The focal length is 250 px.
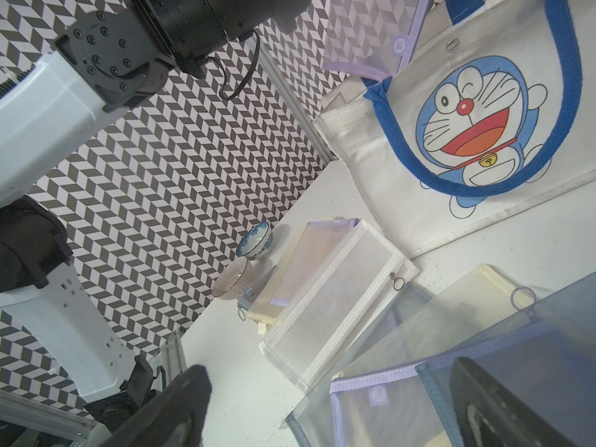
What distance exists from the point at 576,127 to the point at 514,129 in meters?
0.065

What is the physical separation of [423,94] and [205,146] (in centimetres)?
61.5

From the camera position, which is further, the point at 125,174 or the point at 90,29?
the point at 125,174

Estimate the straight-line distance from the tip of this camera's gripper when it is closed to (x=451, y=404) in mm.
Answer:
192

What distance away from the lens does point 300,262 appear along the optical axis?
1.648ft

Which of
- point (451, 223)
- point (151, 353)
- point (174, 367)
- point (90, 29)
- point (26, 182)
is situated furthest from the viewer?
point (151, 353)

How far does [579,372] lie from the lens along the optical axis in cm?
17.3

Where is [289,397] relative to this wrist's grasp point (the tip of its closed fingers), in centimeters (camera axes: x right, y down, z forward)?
(-2.1, 17.6, 25.4)

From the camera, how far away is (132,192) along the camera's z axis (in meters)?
0.652

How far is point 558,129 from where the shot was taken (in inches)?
9.48

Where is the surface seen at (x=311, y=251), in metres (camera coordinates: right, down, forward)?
(0.030, 0.054, 0.505)

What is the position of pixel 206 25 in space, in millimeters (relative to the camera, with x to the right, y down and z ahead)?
(-85, -173, 245)

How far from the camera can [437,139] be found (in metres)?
0.289

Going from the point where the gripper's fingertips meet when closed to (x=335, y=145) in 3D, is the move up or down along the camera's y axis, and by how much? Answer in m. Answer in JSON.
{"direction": "up", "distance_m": 0.143}

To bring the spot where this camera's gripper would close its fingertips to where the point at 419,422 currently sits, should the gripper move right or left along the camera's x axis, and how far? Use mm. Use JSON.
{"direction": "right", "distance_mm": 101}

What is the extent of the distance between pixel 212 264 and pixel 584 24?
0.809 meters

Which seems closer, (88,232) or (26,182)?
(26,182)

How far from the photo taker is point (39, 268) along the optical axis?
33.5 centimetres

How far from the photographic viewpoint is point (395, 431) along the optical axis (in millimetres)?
225

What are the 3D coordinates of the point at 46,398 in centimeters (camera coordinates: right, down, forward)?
(-57.9, 37.6, 59.4)

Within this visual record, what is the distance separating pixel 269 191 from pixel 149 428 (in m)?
0.795

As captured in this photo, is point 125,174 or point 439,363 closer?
point 439,363

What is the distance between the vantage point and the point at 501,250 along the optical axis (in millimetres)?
293

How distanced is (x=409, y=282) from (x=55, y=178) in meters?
0.747

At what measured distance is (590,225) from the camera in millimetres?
253

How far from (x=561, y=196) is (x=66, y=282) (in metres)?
0.664

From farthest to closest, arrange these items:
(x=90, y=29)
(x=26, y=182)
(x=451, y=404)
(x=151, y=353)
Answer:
(x=151, y=353)
(x=26, y=182)
(x=90, y=29)
(x=451, y=404)
